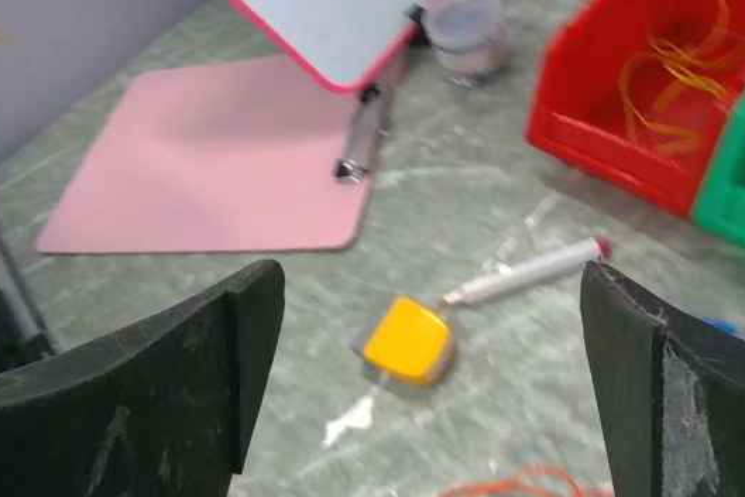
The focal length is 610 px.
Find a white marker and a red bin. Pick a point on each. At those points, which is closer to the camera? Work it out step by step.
White marker: pixel (560, 260), depth ≈ 37.4 cm
Red bin: pixel (665, 47), depth ≈ 45.7 cm
Depths: 37.4 < 45.7
Answer: white marker
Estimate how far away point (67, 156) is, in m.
0.60
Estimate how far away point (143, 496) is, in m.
0.08
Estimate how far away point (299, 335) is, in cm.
40.7
